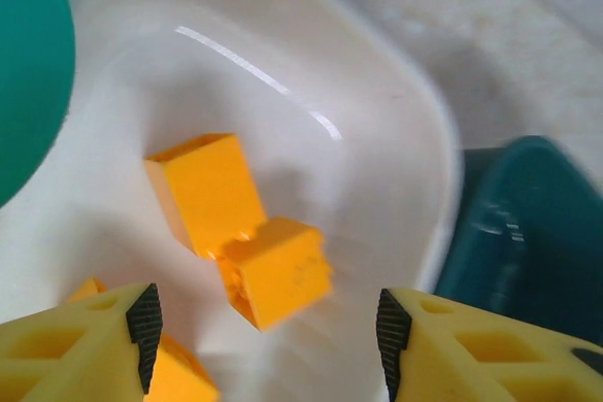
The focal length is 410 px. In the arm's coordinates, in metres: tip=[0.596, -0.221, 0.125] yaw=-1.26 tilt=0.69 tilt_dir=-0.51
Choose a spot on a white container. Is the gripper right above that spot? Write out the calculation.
White container: at (428, 113)
Where the gripper would land: (155, 234)
Offset right in the image ≈ 0.095 m
Offset up in the image ≈ 0.053 m
Image right, in the arm's axes = (cos(yaw), sin(yaw)) = (cos(-1.26), sin(-1.26)) = (0.306, -0.952)
Image up, in the arm's axes = (-sin(yaw), cos(yaw)) = (0.952, 0.306)
Move = offset right × image right + offset up × image up = 0.095 × (0.306, -0.952) + 0.053 × (0.952, 0.306) = (0.080, -0.074) m
New position = tip + move = (0.596, -0.221) + (0.080, -0.074) = (0.676, -0.295) m
Distance to move = √(0.080² + (-0.074)²) = 0.109 m
Lined up (within 0.02 m)? 0.109 ≥ 0.02, so no
